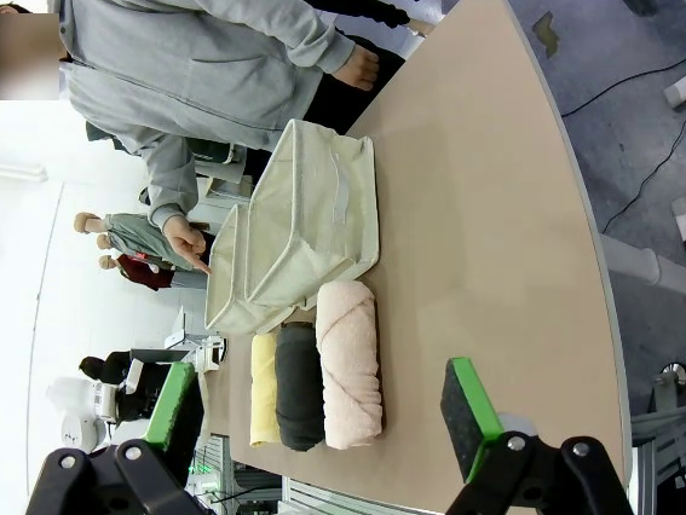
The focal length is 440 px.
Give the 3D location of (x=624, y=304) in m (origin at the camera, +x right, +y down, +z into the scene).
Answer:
(0.808, 0.133, 1.072)

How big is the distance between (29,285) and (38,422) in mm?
1580

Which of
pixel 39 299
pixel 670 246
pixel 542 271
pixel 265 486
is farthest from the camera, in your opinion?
pixel 39 299

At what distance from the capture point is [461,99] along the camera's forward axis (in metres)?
0.49

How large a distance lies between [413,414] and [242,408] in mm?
762

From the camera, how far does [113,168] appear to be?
503.7 cm

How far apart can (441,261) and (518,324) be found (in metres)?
0.14

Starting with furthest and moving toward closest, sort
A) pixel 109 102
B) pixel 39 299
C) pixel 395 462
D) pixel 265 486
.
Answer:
pixel 39 299 → pixel 265 486 → pixel 109 102 → pixel 395 462

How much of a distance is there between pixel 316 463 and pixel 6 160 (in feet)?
19.12

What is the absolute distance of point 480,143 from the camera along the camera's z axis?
1.471 ft

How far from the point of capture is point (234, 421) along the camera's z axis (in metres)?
1.18

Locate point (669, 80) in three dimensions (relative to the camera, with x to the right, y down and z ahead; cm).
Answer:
(96.2, -51.7, 95.4)

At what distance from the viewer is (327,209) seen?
586 mm

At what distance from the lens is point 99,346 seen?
425.7 centimetres

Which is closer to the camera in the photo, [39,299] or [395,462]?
[395,462]

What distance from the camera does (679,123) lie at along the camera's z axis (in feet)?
3.06

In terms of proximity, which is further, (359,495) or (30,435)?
(30,435)

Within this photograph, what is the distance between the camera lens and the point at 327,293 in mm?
577

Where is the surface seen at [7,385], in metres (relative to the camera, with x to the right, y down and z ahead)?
(-3.513, 1.350, 3.509)

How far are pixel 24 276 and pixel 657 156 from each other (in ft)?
18.27

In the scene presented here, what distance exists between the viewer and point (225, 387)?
2.15m

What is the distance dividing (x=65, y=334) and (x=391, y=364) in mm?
4796

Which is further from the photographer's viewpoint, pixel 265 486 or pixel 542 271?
pixel 265 486
